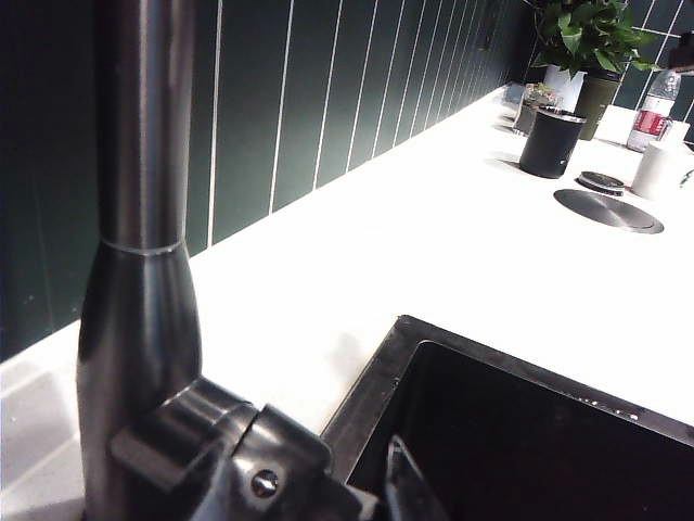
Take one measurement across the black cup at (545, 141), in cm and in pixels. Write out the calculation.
Physical size: about 7.8 cm
Edges: (528, 135), (572, 151)
Apparent size = sqrt((572 - 528)^2 + (151 - 135)^2) = 47 px
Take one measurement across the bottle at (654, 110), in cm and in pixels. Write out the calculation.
Physical size: about 6.6 cm
Edges: (642, 106), (667, 116)
Apparent size = sqrt((667 - 642)^2 + (116 - 106)^2) = 27 px
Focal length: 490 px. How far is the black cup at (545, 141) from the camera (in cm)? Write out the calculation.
Distance = focal length * physical size / apparent size = 490 * 7.8 / 47 = 81.3 cm
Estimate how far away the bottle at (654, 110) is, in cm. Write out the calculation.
Distance = focal length * physical size / apparent size = 490 * 6.6 / 27 = 119.8 cm
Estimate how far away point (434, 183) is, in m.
0.735
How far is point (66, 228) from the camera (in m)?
0.218
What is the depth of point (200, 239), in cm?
31.6
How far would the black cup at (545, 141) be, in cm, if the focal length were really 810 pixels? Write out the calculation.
Distance = focal length * physical size / apparent size = 810 * 7.8 / 47 = 134.4 cm
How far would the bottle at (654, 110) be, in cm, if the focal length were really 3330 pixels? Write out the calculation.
Distance = focal length * physical size / apparent size = 3330 * 6.6 / 27 = 814.0 cm
